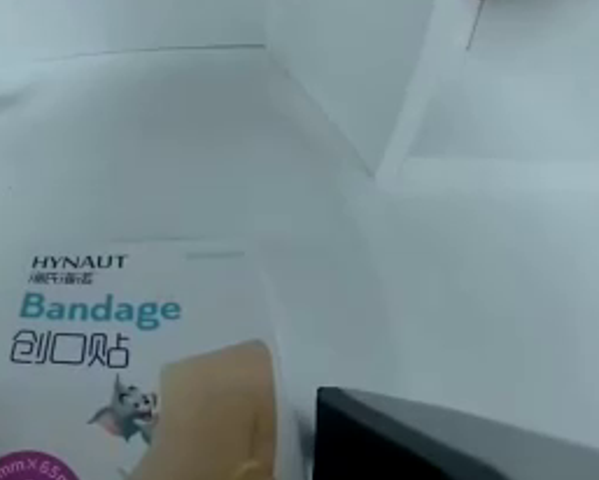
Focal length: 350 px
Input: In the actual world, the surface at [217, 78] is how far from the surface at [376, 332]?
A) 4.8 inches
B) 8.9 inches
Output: B)
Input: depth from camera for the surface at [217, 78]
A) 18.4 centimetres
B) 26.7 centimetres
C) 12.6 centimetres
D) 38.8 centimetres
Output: B)
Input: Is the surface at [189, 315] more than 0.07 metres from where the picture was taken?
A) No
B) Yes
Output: B)
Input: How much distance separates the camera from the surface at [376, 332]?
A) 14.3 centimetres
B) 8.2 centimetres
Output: A)
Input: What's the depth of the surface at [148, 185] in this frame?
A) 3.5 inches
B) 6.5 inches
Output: B)
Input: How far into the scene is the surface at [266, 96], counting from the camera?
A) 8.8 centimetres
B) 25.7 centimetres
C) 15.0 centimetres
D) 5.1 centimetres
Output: B)
